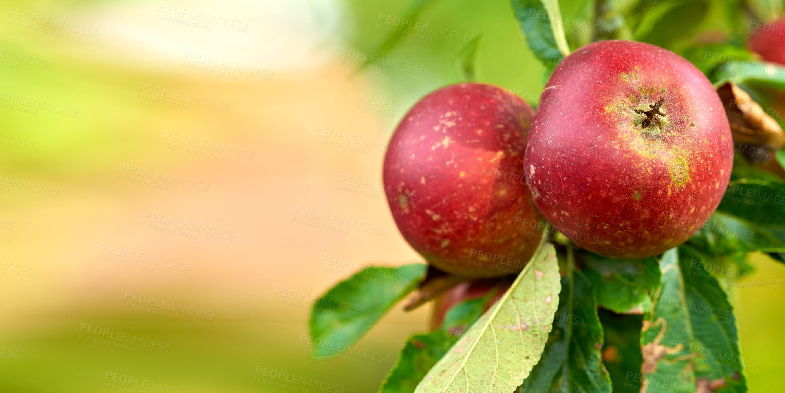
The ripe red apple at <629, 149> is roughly 2.8in across.
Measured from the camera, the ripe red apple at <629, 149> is 7.9in away.
